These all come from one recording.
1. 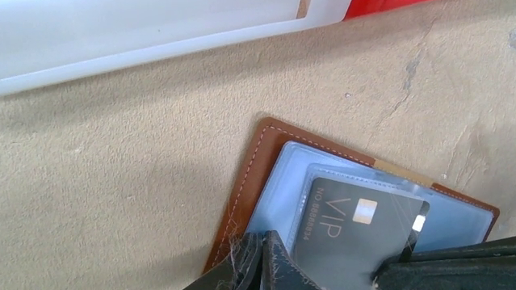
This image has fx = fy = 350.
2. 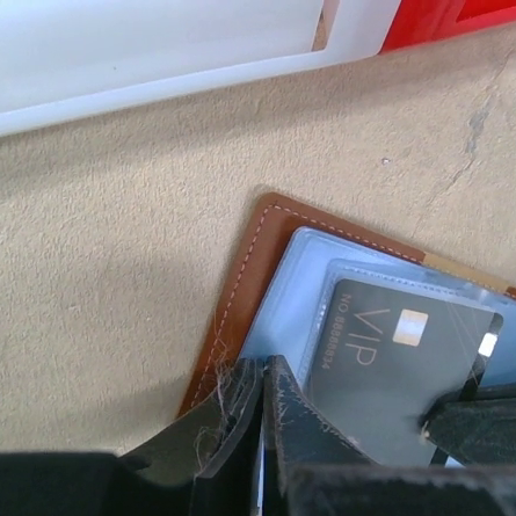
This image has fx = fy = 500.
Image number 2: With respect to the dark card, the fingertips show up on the left side of the frame.
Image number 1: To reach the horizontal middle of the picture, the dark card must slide left.
